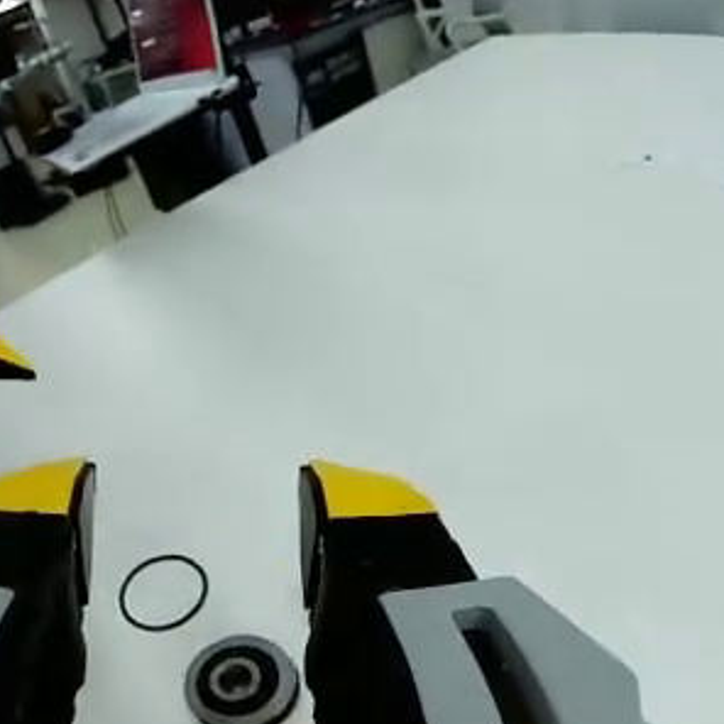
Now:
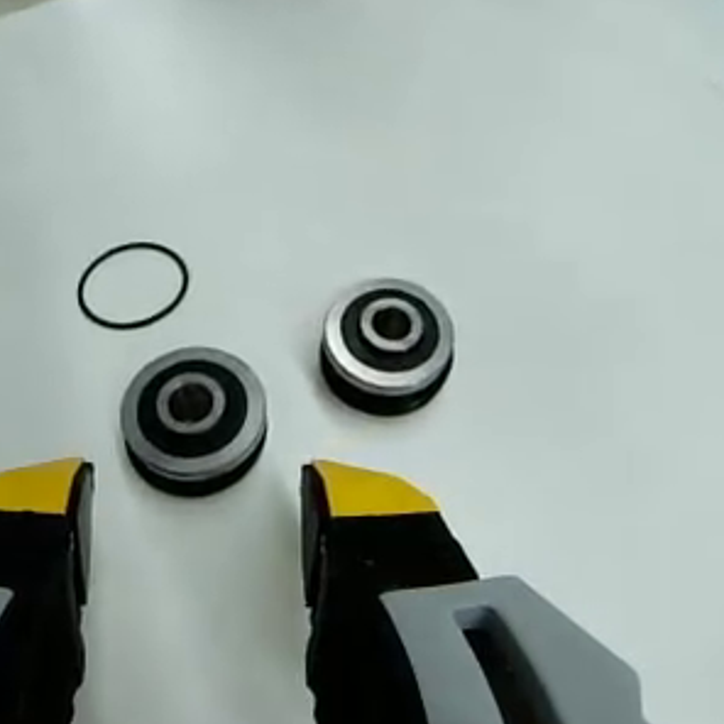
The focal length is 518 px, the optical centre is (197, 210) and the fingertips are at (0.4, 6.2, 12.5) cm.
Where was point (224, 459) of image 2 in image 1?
[267, 711]
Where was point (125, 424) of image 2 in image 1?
[189, 700]
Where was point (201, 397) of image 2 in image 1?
[242, 673]
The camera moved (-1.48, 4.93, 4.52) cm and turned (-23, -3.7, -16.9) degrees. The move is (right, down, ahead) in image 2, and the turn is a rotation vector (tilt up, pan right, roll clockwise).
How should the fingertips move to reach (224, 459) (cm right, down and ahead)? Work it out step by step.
Same point in image 1: (267, 711)
Lens distortion: too large to triangulate
Estimated depth ≈ 12.6 cm
Right of the camera ≈ 0.7 cm
Down from the camera ≈ 6.6 cm
From the fingertips = (right, down, depth) - fingertips = (0.7, 6.6, 12.6) - (0.4, 6.2, 12.5) = (0.3, 0.4, 0.1) cm
Between the fingers? yes
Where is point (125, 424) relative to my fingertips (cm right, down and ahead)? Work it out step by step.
Same point in image 1: (189, 700)
Lens distortion: too large to triangulate
Estimated depth ≈ 13.7 cm
Right of the camera ≈ -2.0 cm
Down from the camera ≈ 6.1 cm
From the fingertips = (right, down, depth) - fingertips = (-2.0, 6.1, 13.7) - (0.4, 6.2, 12.5) = (-2.4, -0.1, 1.2) cm
Between the fingers? maybe
